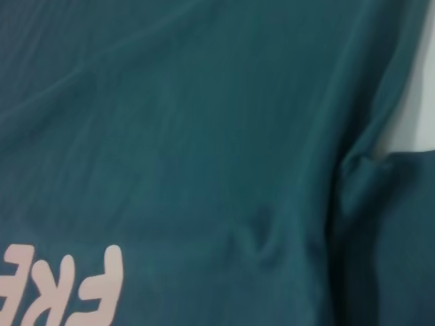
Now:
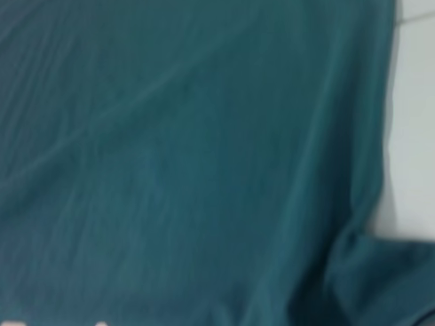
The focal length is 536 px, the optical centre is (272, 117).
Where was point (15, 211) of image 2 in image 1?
[26, 137]
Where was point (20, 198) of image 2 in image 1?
[32, 124]
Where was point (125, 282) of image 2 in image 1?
[139, 205]
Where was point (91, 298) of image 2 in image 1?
[102, 221]
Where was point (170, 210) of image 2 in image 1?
[189, 134]
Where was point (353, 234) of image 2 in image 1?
[390, 156]
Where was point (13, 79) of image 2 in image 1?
[30, 10]
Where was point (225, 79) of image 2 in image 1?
[252, 4]
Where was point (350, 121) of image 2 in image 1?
[390, 42]
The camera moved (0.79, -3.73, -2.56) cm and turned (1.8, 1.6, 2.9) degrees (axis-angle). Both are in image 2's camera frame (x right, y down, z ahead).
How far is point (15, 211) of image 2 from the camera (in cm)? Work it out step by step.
Same point in image 1: (26, 137)
Lens distortion: small
Without the rotation = (26, 137) rotated by (-1.8, -1.6, -2.9) degrees = (9, 167)
Disparity in y = 167 - 211 = -44 px
Pixels from centre = 167 - 117 = 50 px
Depth = (focal length · move down - pixels from centre · move ahead) / disparity = (536 · (-3.73) - 50 · (-2.56)) / (-44) = (-1999.28 - (-128)) / (-44) = -1871.28 / (-44) = 42.5 cm
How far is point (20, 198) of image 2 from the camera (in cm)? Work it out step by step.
Same point in image 1: (32, 124)
Lens distortion: small
Without the rotation = (32, 124) rotated by (-1.8, -1.6, -2.9) degrees = (15, 154)
Disparity in y = 154 - 198 = -44 px
Pixels from centre = 154 - 117 = 37 px
Depth = (focal length · move down - pixels from centre · move ahead) / disparity = (536 · (-3.73) - 37 · (-2.56)) / (-44) = (-1999.28 - (-94.72)) / (-44) = -1904.56 / (-44) = 43.3 cm
